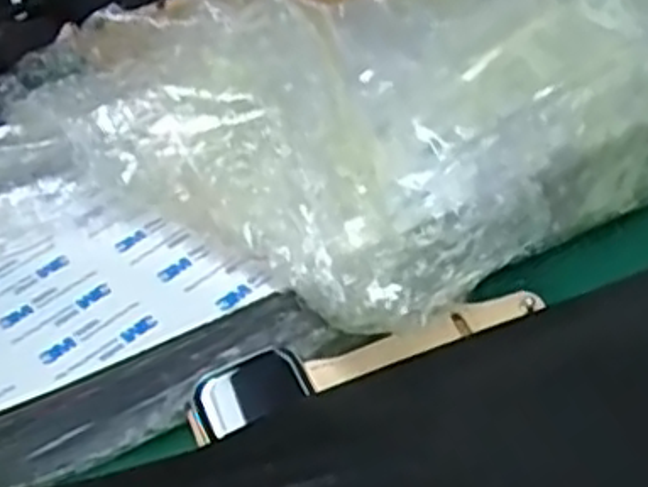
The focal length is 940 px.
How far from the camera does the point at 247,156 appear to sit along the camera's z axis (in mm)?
340

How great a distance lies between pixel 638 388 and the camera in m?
0.31

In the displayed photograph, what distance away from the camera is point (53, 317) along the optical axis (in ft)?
1.07

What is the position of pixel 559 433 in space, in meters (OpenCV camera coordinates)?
(0.077, 0.062, 0.306)

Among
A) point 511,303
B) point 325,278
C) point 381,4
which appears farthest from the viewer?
point 381,4

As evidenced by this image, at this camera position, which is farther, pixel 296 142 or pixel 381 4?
pixel 381 4

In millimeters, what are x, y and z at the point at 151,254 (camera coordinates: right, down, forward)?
(-63, 4, 344)

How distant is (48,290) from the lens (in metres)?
0.34

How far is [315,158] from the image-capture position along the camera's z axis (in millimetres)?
334

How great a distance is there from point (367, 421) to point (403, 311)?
0.129ft

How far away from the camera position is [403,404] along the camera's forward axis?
0.31 metres

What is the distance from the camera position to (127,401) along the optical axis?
31.6 cm

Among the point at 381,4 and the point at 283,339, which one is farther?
the point at 381,4

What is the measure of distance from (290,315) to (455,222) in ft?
0.21

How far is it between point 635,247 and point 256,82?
167 mm

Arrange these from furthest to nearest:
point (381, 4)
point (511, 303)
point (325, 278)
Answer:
point (381, 4), point (511, 303), point (325, 278)

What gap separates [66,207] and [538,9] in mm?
206

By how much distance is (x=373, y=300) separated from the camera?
30.0 cm

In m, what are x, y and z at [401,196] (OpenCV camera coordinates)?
(0.028, -0.017, 0.340)

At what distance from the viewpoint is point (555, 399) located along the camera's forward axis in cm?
31.1

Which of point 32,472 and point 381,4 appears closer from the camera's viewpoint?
point 32,472

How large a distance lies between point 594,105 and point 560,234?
5.3 centimetres

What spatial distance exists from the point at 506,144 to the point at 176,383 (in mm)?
139
